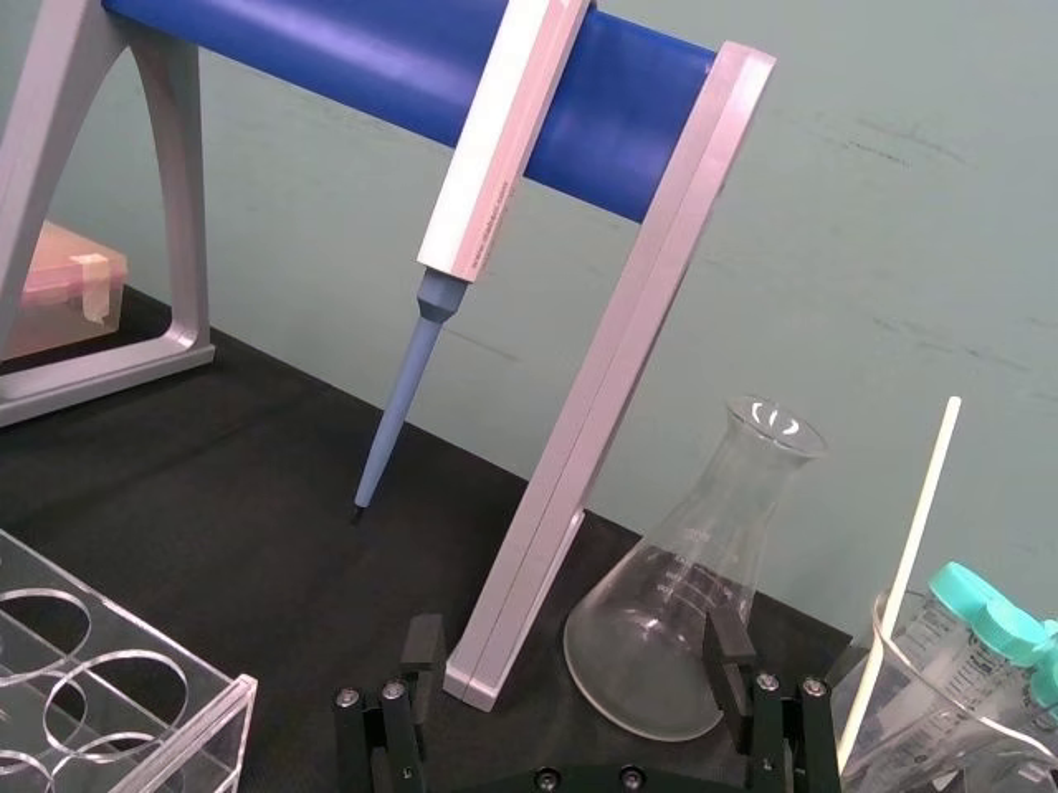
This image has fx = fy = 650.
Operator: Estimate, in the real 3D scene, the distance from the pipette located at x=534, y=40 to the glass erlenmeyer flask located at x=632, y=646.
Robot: 239mm
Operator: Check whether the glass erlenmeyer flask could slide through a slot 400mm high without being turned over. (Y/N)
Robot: Y
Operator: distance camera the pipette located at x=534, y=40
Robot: 218mm
